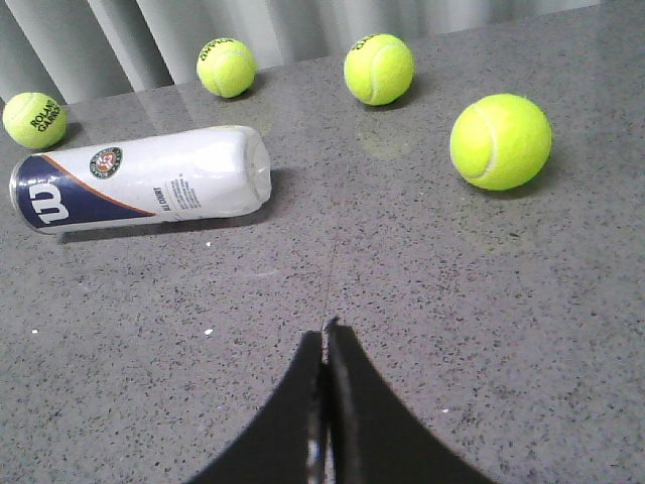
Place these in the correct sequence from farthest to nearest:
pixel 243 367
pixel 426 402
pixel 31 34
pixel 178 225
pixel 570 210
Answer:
pixel 31 34, pixel 178 225, pixel 570 210, pixel 243 367, pixel 426 402

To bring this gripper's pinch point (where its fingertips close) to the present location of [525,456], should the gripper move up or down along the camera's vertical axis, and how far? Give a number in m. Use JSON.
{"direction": "down", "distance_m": 0.071}

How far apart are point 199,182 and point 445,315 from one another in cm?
19.6

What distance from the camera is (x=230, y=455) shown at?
68 millimetres

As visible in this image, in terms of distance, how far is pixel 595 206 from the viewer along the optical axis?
1.086ft

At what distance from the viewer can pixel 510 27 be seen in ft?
1.841

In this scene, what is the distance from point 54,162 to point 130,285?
11.1 cm

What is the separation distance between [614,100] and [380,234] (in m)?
0.234

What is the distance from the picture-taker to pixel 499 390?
25.4 cm

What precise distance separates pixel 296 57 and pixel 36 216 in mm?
387

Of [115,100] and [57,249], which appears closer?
[57,249]

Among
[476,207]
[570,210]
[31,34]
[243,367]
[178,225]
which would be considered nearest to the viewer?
[243,367]

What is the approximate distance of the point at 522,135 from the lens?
0.326 meters

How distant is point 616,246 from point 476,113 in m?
0.121

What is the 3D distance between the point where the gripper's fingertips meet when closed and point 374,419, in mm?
41

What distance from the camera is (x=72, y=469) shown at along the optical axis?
0.914 ft

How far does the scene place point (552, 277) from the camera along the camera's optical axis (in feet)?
0.975

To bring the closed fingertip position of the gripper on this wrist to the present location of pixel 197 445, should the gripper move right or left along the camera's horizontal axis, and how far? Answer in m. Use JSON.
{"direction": "left", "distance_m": 0.069}

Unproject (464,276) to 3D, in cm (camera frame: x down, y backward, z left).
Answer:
(2.9, -31.3, -9.1)

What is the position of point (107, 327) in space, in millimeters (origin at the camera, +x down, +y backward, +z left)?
(69, -356, 151)

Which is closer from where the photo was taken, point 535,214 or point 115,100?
point 535,214

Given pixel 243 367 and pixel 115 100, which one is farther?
pixel 115 100

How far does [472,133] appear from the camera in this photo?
338 millimetres

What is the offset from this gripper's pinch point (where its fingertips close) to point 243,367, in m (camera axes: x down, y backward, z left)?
(0.051, -0.185, 0.049)

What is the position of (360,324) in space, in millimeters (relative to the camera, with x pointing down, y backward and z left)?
(58, -305, -25)

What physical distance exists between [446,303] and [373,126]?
22.7 centimetres

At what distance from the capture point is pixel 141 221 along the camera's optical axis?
39.4 cm
